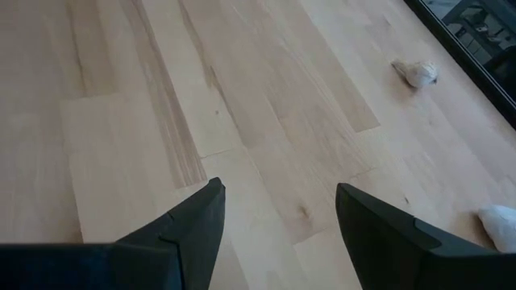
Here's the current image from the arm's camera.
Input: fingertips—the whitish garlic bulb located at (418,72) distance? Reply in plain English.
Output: Estimated at 37.0 centimeters.
